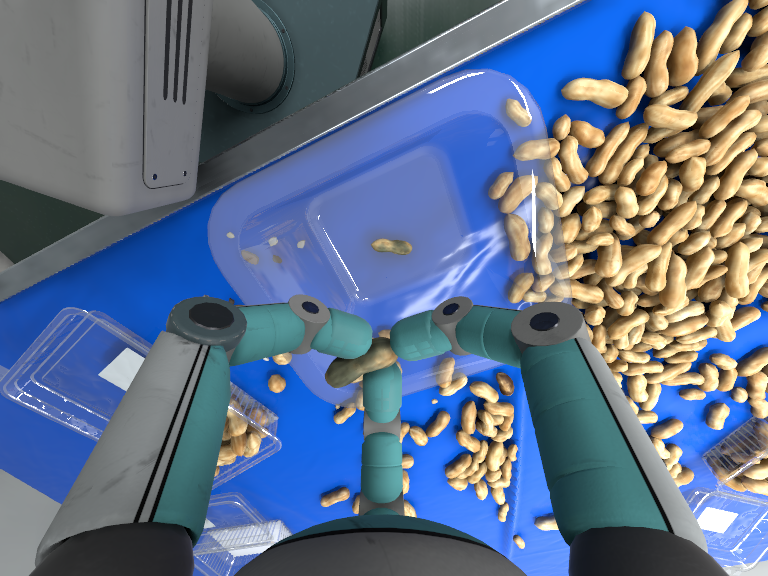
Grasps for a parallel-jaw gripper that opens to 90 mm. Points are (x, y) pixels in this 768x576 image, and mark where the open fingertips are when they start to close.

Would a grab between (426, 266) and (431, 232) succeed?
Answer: No

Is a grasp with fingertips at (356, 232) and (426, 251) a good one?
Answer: Yes

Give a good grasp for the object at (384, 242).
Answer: [[388, 259], [395, 226]]

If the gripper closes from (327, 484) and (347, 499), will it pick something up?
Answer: Yes

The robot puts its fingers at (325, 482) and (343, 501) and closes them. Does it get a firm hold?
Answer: Yes

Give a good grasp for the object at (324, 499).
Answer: [[316, 500], [354, 485]]

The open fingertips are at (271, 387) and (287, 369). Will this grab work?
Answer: Yes

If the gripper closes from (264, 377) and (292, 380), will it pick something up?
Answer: Yes

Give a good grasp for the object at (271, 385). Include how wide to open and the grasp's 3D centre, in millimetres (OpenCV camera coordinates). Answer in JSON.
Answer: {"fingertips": [[267, 392], [289, 363]], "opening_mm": 58, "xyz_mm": [-126, 108, 333]}

